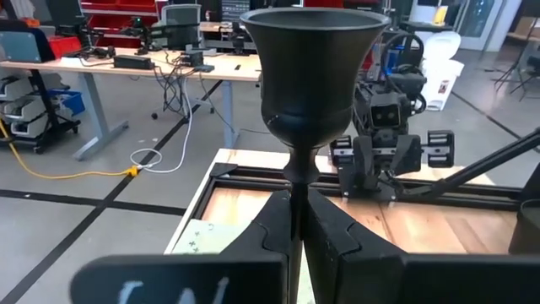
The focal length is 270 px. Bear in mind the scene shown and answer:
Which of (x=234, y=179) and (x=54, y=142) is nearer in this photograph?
(x=234, y=179)

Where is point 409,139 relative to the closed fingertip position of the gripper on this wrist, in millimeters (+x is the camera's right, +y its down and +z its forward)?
(195, -41, 297)

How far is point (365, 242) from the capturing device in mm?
63

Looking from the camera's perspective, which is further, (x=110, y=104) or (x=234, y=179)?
(x=110, y=104)

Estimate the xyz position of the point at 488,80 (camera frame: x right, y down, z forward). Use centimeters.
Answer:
(366.9, -125.6, 459.3)

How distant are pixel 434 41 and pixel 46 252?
425.5 cm

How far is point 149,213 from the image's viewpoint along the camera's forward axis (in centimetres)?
178.3

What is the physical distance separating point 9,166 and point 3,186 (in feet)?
0.939

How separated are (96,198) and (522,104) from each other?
200.17 inches

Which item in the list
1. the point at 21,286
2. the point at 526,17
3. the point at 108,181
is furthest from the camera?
the point at 526,17

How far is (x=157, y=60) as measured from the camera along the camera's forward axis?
2.075 metres

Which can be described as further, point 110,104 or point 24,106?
point 110,104

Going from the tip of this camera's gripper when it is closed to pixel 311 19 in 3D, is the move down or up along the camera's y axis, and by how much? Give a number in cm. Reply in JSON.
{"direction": "up", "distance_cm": 6.4}

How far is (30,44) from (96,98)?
60.9cm

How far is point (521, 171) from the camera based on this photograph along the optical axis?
217.9cm

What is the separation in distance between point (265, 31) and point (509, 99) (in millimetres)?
5164

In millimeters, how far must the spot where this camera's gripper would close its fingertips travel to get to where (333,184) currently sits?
577

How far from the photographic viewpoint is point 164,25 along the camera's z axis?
254.4 centimetres

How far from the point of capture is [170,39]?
2591mm

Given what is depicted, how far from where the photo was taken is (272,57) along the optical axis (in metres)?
0.073

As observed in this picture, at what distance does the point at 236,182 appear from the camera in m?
0.664

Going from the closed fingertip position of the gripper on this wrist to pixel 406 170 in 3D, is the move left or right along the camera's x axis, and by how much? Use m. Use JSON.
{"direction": "right", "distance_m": 0.194}

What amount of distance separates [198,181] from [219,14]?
10.580 feet

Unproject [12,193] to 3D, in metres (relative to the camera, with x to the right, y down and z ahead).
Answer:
(-1.815, 0.274, 1.889)

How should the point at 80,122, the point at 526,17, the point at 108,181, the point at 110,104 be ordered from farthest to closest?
1. the point at 526,17
2. the point at 110,104
3. the point at 80,122
4. the point at 108,181

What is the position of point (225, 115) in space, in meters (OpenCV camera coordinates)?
(-0.392, -0.331, 2.304)

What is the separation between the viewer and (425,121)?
10.506 ft
